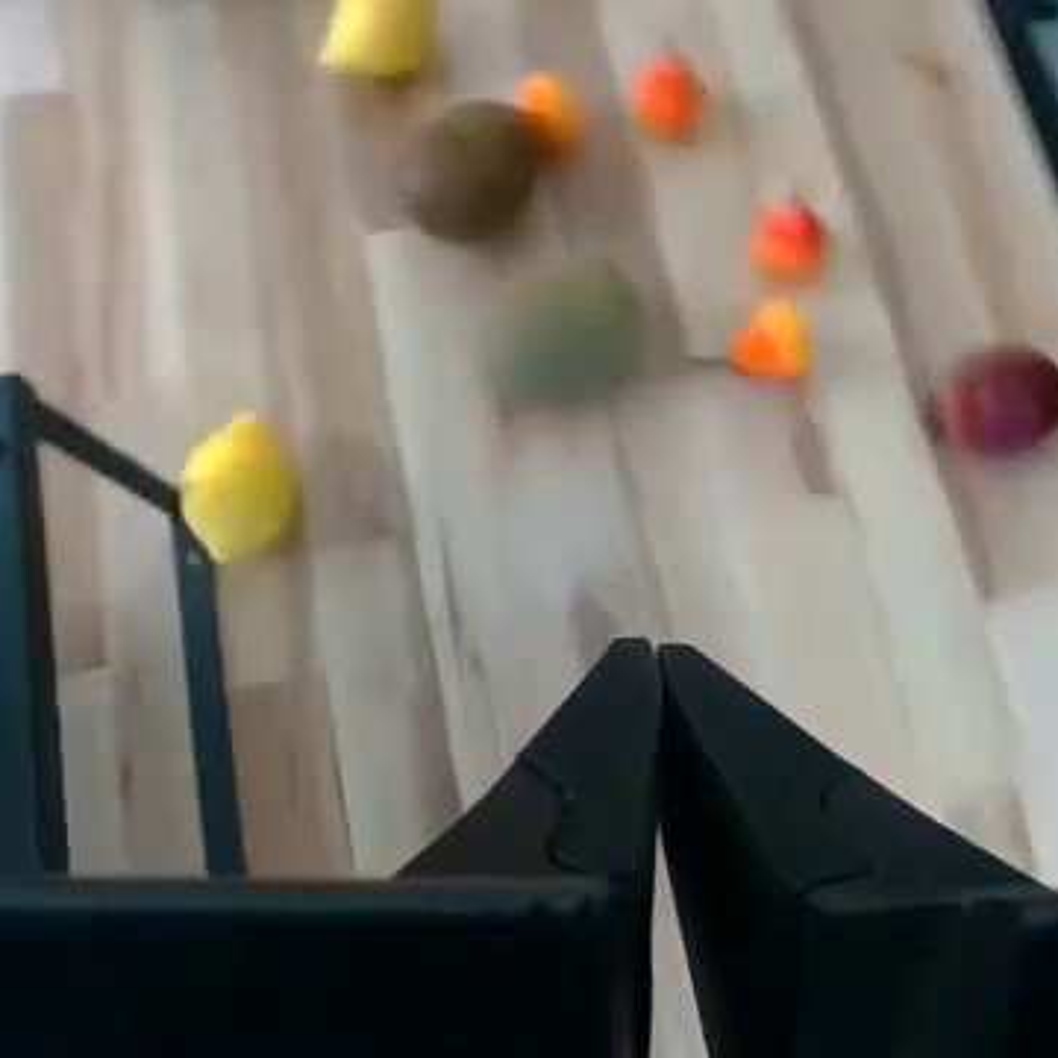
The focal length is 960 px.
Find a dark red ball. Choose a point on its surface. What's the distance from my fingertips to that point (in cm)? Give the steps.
Where the fingertips would meet: pixel (655, 703), depth: about 11.0 cm
Dark red ball: pixel (1003, 401), depth: about 37.5 cm
Forward = object depth - fingertip depth = 37.5 - 11.0 = 26.5 cm
Right of the fingertips: about 16.2 cm
Down from the fingertips: about -7.3 cm
Total distance = sqrt(forward^2 + right^2 + down^2) = sqrt(26.5^2 + 16.2^2 + (-7.3)^2) = 31.9 cm
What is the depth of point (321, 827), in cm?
37.2
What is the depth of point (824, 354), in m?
0.421
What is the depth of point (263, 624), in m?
0.395
